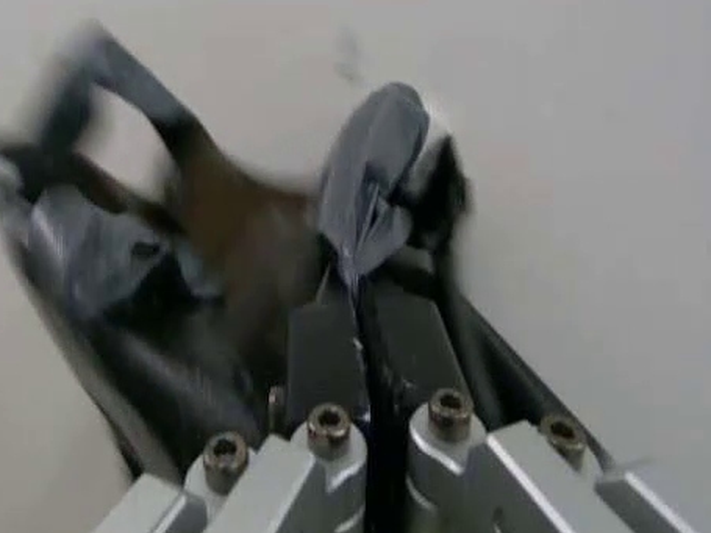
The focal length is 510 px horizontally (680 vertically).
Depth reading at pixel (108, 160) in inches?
16.8

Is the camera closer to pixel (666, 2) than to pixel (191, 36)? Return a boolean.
true

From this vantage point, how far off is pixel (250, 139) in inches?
16.1

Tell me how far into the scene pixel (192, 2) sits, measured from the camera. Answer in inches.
16.2

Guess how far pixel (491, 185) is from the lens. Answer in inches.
14.9

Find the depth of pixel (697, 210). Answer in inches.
14.2

